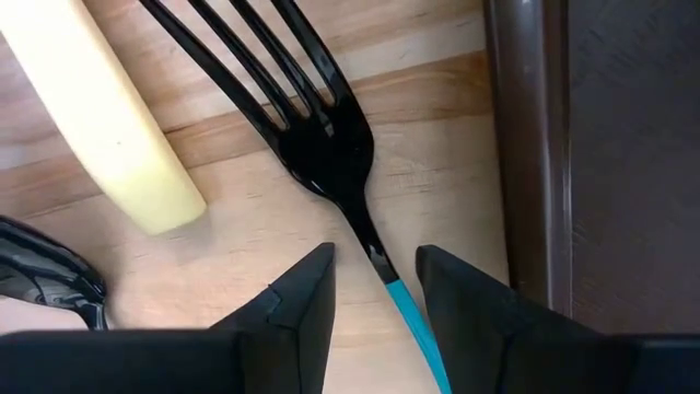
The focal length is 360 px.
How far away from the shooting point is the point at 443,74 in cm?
8.2

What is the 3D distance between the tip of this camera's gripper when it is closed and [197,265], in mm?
60

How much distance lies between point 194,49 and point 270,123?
2.4 cm

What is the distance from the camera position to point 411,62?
0.081m

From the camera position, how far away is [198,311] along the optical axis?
0.399 ft

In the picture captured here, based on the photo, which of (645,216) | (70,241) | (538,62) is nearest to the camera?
(538,62)

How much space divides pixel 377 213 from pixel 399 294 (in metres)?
0.027

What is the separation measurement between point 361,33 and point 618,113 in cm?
6.1

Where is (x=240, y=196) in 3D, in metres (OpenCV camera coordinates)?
(-0.032, -0.001, 0.100)

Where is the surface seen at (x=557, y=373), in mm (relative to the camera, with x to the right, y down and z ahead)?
(28, 24, 49)

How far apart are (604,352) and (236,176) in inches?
3.41

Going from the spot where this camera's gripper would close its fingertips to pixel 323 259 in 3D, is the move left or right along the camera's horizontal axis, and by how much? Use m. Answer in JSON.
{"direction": "left", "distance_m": 0.018}

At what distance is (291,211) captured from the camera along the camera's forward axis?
101mm

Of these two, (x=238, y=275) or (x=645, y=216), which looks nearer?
(x=645, y=216)

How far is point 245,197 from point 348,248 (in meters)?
0.033

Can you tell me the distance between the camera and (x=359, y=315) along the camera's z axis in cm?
11.7

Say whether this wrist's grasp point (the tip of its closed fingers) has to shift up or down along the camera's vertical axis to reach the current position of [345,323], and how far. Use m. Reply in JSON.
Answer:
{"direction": "down", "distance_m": 0.022}

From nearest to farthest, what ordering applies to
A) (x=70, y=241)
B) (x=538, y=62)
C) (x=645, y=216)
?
(x=538, y=62) → (x=645, y=216) → (x=70, y=241)

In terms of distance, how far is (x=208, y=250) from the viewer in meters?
0.109

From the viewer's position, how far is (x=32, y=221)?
0.361 feet

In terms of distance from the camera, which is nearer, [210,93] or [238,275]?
[210,93]

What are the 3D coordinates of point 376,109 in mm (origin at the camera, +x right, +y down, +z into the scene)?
(6, -22, 87)

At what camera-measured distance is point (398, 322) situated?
0.384 feet

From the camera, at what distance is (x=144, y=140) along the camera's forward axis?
8.7 centimetres

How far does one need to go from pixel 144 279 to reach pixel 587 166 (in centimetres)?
13.5

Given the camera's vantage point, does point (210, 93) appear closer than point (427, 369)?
Yes

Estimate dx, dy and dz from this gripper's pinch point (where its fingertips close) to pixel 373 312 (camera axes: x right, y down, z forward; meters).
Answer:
(-0.003, 0.018, 0.006)
